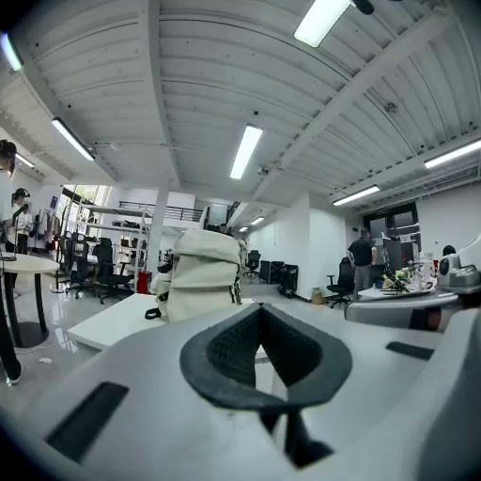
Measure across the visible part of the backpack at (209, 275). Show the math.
True size ≈ 26.0 cm
Edge pixels: (171, 275), (238, 275)
Apparent size = 238 - 171 = 67 px
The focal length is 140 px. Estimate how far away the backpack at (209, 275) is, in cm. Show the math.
Distance from the camera = focal length * true size / apparent size = 140 * 26.0 / 67 = 54.3 cm
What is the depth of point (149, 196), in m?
4.93
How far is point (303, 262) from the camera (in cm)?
343.3
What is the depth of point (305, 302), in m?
3.11
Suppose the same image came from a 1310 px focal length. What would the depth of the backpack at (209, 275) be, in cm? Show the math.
Distance from the camera = focal length * true size / apparent size = 1310 * 26.0 / 67 = 508.4 cm
